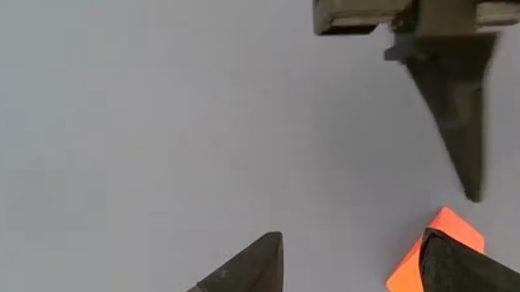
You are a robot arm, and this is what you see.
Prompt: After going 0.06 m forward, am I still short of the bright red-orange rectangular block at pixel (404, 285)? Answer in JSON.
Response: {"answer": true}

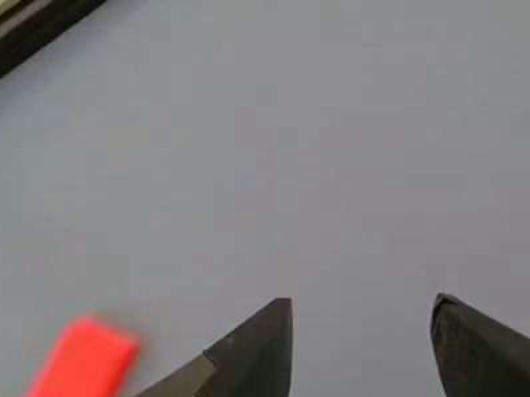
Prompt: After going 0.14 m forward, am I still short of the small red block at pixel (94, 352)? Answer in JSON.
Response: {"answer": false}

